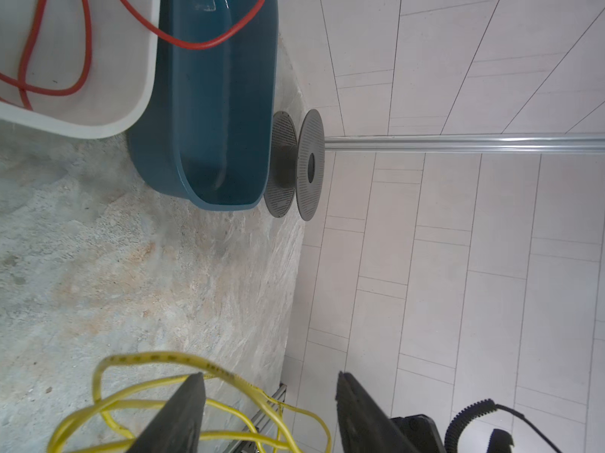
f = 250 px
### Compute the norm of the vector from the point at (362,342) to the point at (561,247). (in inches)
20.4 in.

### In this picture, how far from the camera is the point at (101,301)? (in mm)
189 mm.

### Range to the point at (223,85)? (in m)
0.317 m.

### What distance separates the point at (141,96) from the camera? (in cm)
14.5 cm.

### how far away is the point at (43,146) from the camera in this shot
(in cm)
14.6 cm.

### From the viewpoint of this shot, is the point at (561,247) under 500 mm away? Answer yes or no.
No.

